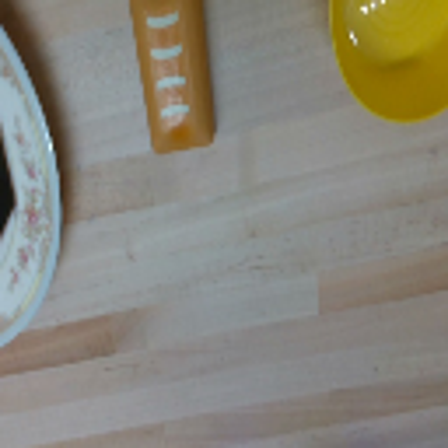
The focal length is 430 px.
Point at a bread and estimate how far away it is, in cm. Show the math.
Position in the image: (173, 71)
Endpoints: (141, 78), (207, 68)
Apparent span = √((207 - 141)² + (78 - 68)²) = 67 px
Physical span ≈ 4.7 cm
Distance = focal length × physical span / apparent span = 430 × 4.7 / 67 = 30.2 cm
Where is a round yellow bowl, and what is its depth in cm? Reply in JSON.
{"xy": [400, 54], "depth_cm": 32.6}
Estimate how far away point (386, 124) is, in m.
0.346
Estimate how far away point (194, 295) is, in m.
0.404
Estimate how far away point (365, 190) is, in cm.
36.6
